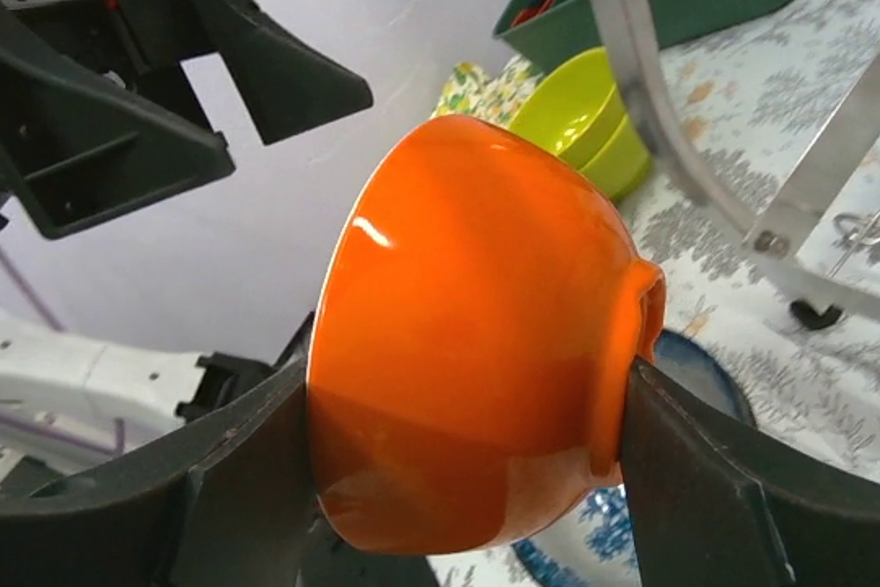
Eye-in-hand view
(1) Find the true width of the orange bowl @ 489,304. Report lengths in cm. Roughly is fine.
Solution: That'd be about 6 cm.
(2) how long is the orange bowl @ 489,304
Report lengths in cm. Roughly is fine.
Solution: About 9 cm.
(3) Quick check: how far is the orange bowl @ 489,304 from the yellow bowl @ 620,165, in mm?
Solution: Estimated: 339 mm.
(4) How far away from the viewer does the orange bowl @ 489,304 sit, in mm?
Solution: About 122 mm.
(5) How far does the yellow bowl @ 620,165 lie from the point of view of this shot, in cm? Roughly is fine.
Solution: Looks like 44 cm.
